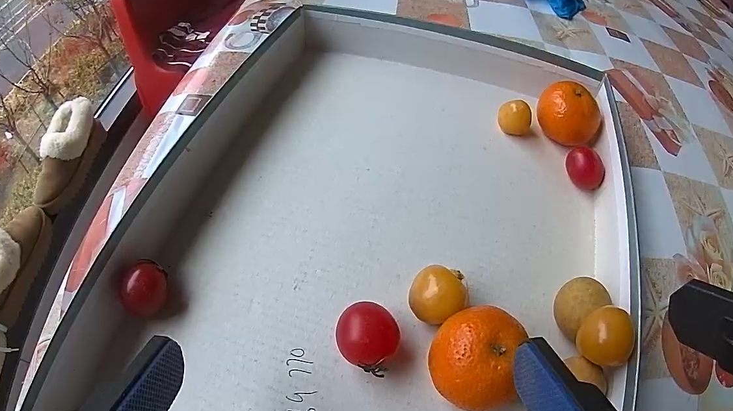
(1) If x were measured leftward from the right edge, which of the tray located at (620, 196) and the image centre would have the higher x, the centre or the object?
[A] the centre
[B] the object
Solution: [A] the centre
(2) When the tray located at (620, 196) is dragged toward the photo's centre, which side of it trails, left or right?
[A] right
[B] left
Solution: [A] right
